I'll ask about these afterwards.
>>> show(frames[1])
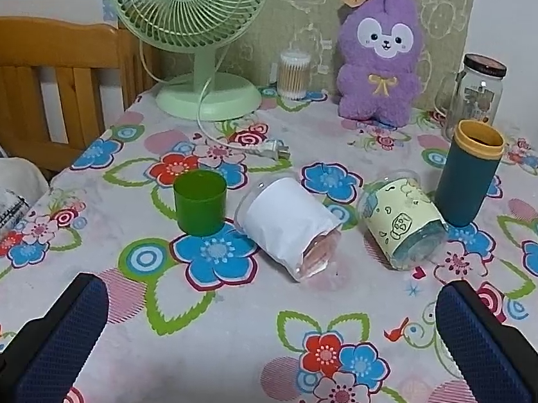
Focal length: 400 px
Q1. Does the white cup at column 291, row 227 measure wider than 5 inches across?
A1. Nope.

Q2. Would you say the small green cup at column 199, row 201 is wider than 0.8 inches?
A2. Yep.

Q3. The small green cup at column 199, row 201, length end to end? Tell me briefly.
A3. 2.7 inches or so.

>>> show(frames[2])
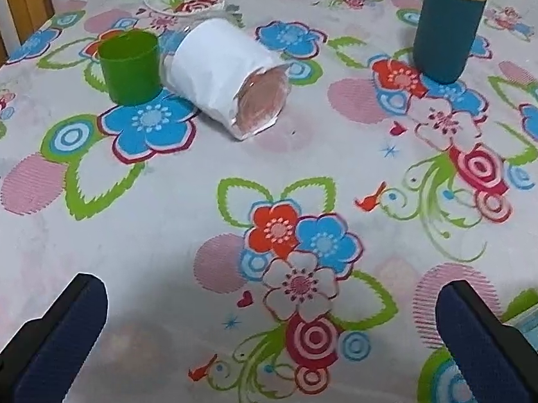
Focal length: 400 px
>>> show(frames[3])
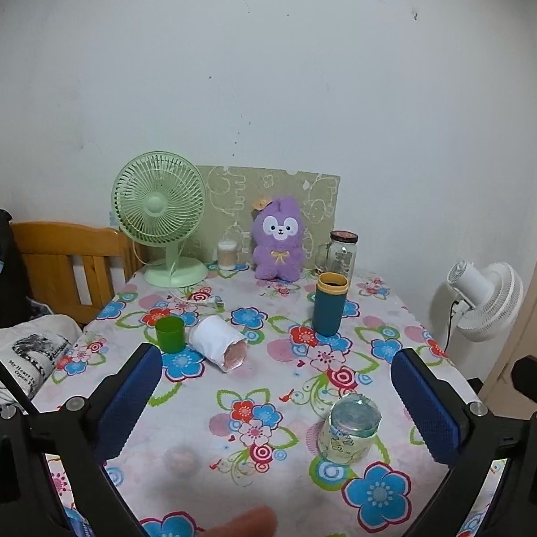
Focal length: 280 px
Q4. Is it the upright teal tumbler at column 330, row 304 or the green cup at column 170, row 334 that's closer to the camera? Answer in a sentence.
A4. The green cup sits closer.

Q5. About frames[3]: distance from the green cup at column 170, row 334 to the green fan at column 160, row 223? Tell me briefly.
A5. Roughly 10.1 inches.

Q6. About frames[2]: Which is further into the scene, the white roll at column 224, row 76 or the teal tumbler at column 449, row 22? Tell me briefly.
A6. The teal tumbler, I'd say.

